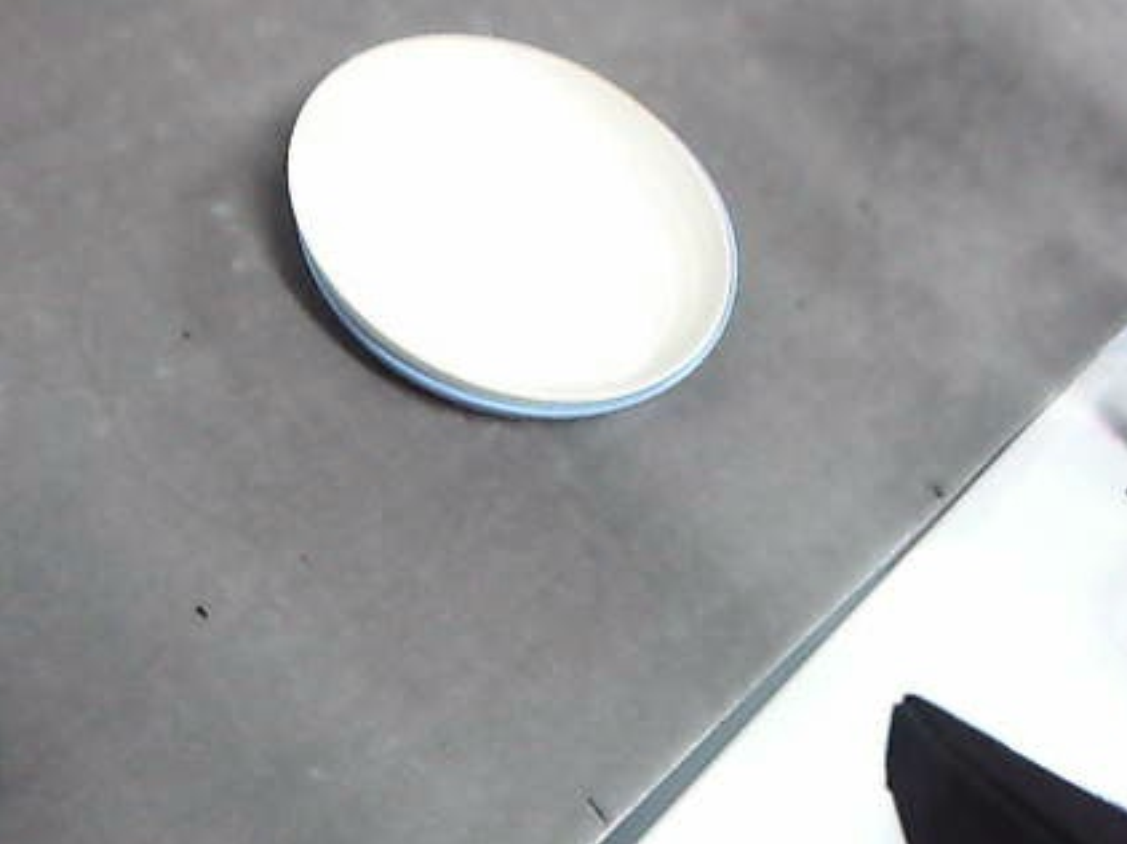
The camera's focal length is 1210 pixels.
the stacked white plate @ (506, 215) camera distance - 55.5 cm
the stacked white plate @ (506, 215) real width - 19.8 cm
